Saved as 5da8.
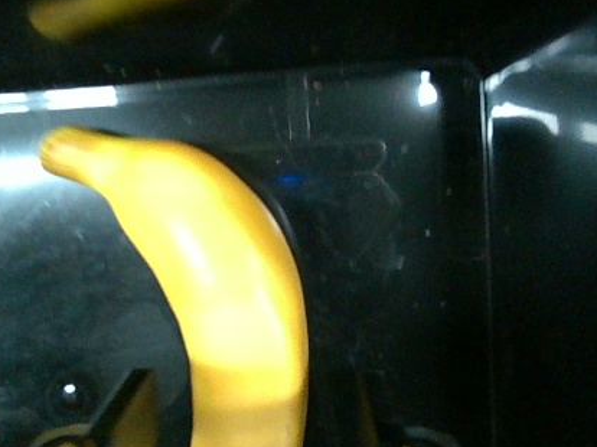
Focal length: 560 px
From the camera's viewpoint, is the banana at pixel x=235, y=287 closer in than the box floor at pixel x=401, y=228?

yes

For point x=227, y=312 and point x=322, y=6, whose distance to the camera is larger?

point x=227, y=312

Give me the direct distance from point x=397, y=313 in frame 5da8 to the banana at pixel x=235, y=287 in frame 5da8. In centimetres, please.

6.7

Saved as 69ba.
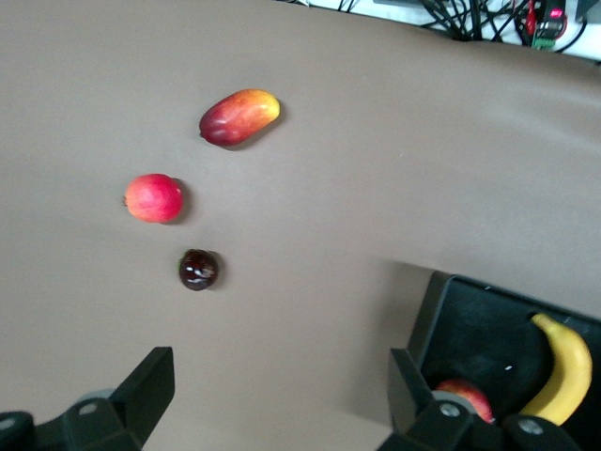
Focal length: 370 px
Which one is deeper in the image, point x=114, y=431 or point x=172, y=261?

point x=172, y=261

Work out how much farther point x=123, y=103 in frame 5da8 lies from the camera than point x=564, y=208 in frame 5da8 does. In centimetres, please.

4.2

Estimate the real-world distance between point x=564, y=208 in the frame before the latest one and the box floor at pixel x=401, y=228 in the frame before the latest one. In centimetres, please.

5.6

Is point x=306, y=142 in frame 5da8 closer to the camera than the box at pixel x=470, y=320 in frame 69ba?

yes

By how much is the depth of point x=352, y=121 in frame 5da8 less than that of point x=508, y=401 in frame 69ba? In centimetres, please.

36.0

